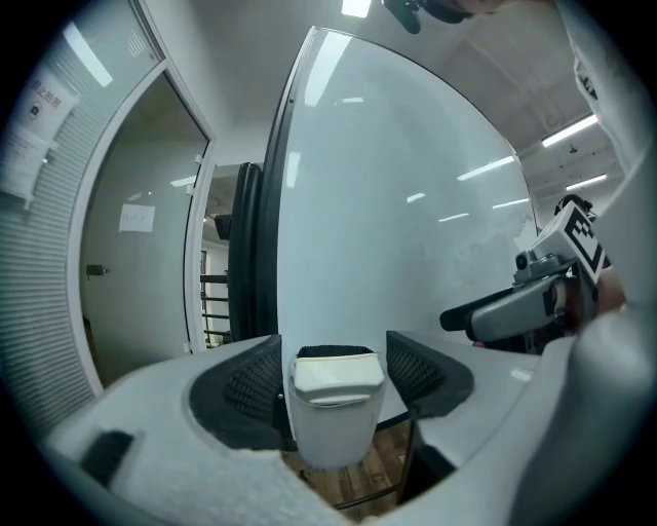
Quick one: depth of the surface at (247, 163) (centimeters)? Reply in plain English.
Along the camera's viewing axis, the surface at (247, 163) is 11.4 centimetres out.

Depth reading at the spot at (338, 379) (centimeters)? Reply in plain English.
The depth at the spot at (338, 379) is 6.4 centimetres.

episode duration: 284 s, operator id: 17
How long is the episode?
The episode lasts 284 s.

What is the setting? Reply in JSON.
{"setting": "indoor room with a large whiteboard"}

Estimate how far the surface at (281, 154) lies from the spot at (338, 379) in the physical scene. In centimeters, please. Reply in plain English.
The spot at (338, 379) and the surface at (281, 154) sit about 18.5 centimetres from each other.

From this vantage point, how far off is the surface at (208, 173) (centimeters)? Reply in plain English.
The surface at (208, 173) sits 115.6 centimetres from the camera.

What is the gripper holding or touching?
A pale object with a dark, fuzzy-looking top edge sits between the gripper's black fingers.

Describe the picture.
A fisheye view from a gripper shows a pale object between its black fingers, with a large glossy white board ahead, a door on the left and another device with a black-and-white marker on the right.

